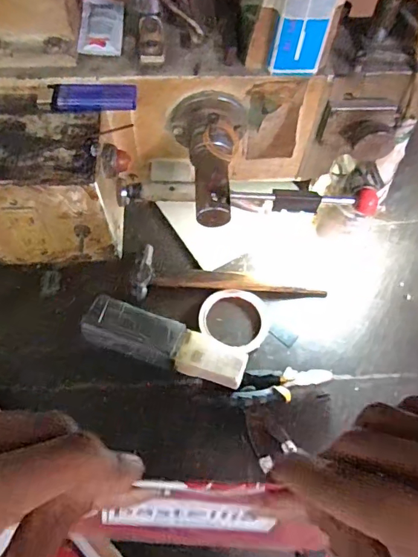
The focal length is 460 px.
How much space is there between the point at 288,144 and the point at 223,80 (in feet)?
0.34

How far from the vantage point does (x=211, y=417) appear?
0.56m

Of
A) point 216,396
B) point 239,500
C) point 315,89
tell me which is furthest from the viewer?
point 216,396

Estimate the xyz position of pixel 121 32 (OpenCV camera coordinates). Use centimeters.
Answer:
(-7.7, -21.8, 39.4)

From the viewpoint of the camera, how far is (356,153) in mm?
425

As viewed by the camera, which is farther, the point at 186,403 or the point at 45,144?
the point at 186,403

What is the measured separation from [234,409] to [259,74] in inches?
14.75

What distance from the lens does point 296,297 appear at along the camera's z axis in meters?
0.65

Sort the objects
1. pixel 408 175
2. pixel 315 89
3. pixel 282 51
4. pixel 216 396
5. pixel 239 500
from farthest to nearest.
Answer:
pixel 408 175 > pixel 216 396 > pixel 315 89 > pixel 282 51 > pixel 239 500

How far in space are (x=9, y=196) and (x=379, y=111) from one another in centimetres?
33.0

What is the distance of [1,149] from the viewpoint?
358mm

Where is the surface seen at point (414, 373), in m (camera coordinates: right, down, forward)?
(0.261, 0.121, 0.597)

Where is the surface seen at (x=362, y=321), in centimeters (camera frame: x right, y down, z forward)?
(21.1, 5.8, 63.7)

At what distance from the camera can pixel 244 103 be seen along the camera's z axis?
40.6 cm

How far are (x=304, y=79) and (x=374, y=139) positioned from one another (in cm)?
8.5

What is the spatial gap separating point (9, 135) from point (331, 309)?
0.46 meters

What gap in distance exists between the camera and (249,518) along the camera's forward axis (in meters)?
0.24

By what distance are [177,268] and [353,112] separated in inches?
12.90

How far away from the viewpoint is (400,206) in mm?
724

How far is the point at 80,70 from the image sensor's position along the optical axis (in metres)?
0.38

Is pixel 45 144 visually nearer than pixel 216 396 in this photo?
Yes

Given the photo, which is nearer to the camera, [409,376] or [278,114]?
[278,114]

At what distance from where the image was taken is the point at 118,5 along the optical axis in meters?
0.41
